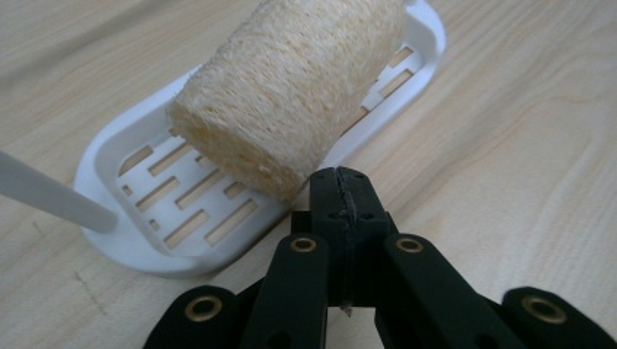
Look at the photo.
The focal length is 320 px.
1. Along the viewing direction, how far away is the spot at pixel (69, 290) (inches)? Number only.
4.2
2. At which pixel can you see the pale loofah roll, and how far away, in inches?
(291, 87), 3.6in
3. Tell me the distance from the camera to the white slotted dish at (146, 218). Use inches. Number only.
4.6
